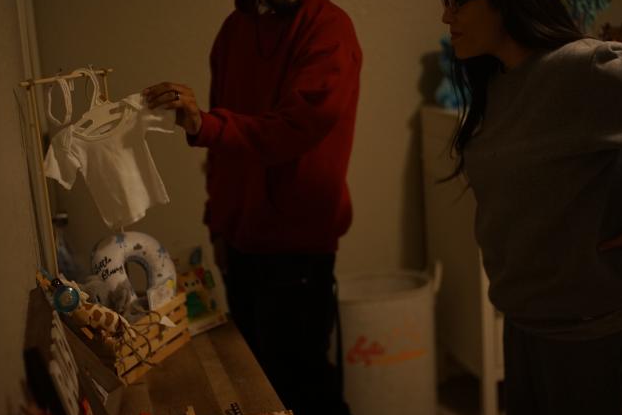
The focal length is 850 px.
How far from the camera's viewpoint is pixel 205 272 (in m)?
1.89

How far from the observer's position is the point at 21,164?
127 cm

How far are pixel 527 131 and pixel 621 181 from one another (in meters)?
0.18

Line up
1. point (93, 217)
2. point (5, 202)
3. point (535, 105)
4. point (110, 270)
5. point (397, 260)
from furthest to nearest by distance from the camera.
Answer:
point (397, 260)
point (93, 217)
point (110, 270)
point (535, 105)
point (5, 202)

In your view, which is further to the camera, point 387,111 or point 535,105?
point 387,111

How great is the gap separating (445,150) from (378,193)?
0.32 metres

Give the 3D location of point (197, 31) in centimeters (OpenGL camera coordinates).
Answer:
(-31, 49, -233)

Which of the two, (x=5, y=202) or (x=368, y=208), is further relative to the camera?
(x=368, y=208)

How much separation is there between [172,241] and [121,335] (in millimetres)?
990

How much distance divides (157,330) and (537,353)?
70 centimetres

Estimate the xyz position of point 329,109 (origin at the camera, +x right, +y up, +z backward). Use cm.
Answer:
(4, 19, -163)

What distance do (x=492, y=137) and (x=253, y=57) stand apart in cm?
57

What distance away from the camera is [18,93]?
1.36m

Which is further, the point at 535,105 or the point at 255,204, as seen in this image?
the point at 255,204

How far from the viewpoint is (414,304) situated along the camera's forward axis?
2.45m

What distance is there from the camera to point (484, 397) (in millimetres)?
2525

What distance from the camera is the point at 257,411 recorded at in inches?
54.2

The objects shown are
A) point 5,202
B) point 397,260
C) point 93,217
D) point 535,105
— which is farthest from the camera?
point 397,260

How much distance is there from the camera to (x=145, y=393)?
4.83 ft

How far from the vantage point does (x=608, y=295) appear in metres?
1.40

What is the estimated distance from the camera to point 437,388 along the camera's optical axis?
2.79 metres

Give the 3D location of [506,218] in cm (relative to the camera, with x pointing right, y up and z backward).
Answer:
(33, -2, -143)

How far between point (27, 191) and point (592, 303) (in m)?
0.93
